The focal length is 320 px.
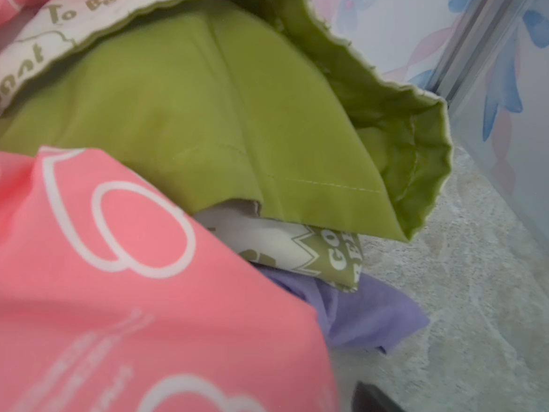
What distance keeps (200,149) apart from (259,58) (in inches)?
1.98

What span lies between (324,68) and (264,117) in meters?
0.04

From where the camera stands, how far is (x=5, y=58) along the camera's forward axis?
0.10 meters

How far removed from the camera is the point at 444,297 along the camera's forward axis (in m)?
0.23

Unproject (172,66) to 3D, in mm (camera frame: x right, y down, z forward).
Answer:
(-35, -44, 104)

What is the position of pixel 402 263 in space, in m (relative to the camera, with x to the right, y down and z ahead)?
(0.083, 0.038, 0.239)

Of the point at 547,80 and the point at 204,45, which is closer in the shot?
the point at 204,45

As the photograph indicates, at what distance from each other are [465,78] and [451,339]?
343 mm

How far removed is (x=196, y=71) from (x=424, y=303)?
19.2 cm

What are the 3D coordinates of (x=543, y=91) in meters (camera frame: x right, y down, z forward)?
(0.248, -0.101, 0.375)

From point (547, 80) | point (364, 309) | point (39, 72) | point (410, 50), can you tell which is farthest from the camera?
point (410, 50)

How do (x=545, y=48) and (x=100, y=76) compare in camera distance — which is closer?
(x=100, y=76)

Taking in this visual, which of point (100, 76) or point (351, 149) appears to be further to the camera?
point (351, 149)

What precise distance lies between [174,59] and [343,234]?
4.29 inches

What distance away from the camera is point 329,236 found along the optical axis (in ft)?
0.52

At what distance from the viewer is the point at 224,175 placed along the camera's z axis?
9.6 cm

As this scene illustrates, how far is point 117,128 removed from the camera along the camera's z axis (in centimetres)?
9.4

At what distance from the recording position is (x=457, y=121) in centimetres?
47.0

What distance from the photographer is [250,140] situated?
0.393ft

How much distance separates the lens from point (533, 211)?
0.37 metres

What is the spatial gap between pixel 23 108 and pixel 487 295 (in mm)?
274

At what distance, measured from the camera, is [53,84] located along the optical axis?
0.10 metres

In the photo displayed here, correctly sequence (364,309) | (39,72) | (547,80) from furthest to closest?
1. (547,80)
2. (364,309)
3. (39,72)
